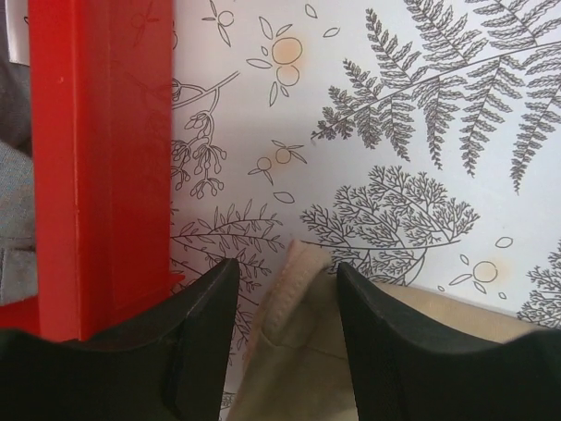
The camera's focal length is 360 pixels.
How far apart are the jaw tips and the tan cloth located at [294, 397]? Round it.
approximately 6 centimeters
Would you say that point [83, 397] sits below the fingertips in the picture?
yes
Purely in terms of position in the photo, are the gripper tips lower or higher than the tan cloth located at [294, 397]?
higher
